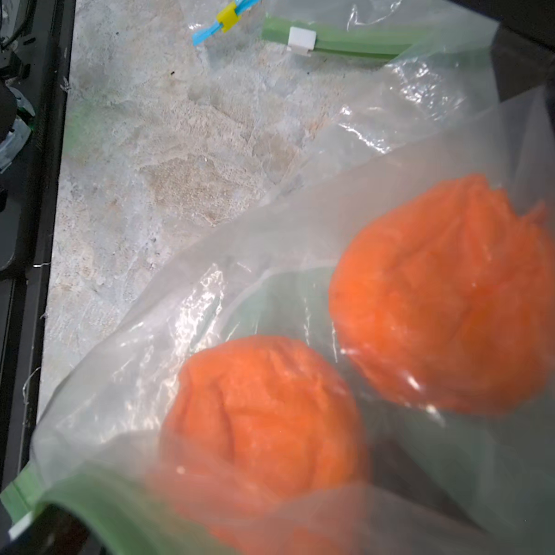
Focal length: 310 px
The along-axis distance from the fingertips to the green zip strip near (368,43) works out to 0.141 m.
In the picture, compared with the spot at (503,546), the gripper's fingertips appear higher.
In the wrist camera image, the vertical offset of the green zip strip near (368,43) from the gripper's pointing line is 0.117 m up.
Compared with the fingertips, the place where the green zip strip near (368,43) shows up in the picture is higher.
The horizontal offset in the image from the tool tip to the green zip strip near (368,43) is 0.066 m to the right.
